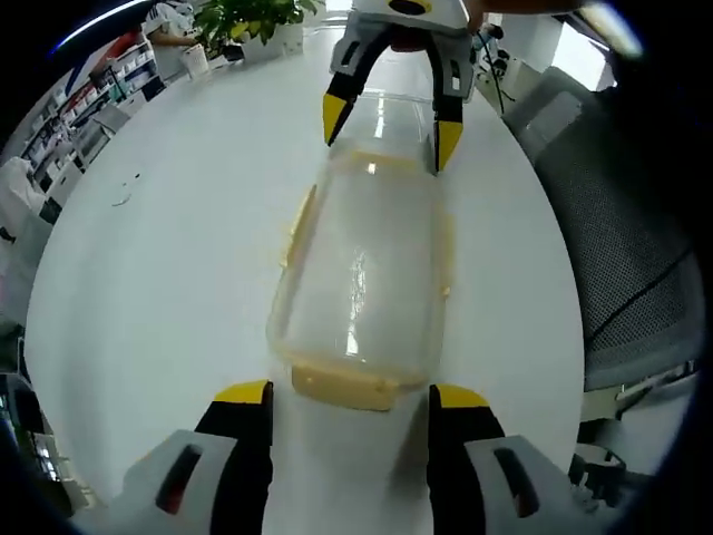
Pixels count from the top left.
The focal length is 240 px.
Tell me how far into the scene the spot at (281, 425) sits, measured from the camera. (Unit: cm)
approx. 12.3 centimetres

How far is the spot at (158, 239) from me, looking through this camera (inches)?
approx. 7.1 inches

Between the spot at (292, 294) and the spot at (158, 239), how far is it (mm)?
approx. 169 millimetres

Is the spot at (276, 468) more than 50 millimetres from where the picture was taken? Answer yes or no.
yes

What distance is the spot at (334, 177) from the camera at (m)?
approx. 0.202 metres

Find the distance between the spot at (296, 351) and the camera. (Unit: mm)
approx. 142 millimetres

